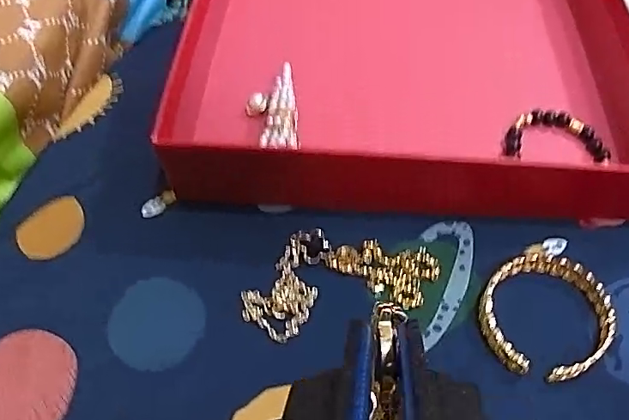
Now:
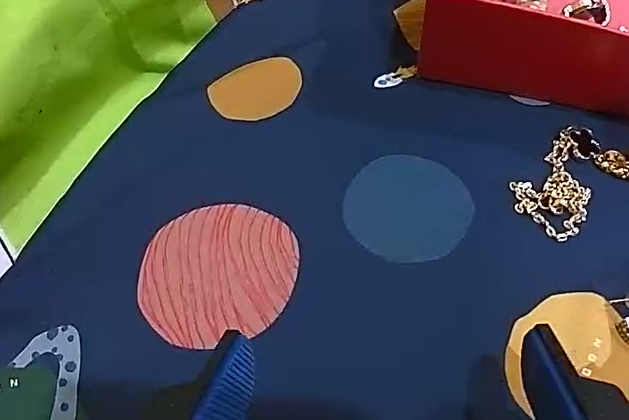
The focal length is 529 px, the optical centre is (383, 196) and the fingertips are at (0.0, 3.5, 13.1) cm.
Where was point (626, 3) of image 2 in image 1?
[385, 92]
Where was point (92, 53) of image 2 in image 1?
out of view
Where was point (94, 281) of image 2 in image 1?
out of view
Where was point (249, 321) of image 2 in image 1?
out of view
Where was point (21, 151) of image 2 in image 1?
out of view
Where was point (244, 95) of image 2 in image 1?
[42, 235]
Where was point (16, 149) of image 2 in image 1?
out of view
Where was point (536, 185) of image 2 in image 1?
[264, 291]
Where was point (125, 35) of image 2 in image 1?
out of view
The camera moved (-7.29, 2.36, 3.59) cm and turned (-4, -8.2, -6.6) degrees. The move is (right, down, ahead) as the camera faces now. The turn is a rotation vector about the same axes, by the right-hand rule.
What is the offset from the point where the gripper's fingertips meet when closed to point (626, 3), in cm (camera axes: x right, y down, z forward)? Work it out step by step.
In image 1: (385, 92)
Lens distortion: too large to triangulate
Depth by eye ~ 23.4 cm
Right of the camera ~ 12.2 cm
Down from the camera ~ -9.7 cm
From the fingertips = (right, down, depth) - fingertips = (12.2, -9.7, 23.4) - (0.0, 3.5, 13.1) = (12.2, -13.2, 10.3) cm
Between the fingers? no
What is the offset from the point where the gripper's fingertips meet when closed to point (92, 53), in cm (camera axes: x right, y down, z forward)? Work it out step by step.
In image 1: out of view, so can't triangulate
Depth by eye ~ 16.3 cm
Right of the camera ~ -10.4 cm
Down from the camera ~ -5.1 cm
From the fingertips = (right, down, depth) - fingertips = (-10.4, -5.1, 16.3) - (0.0, 3.5, 13.1) = (-10.4, -8.6, 3.2) cm
Between the fingers? no
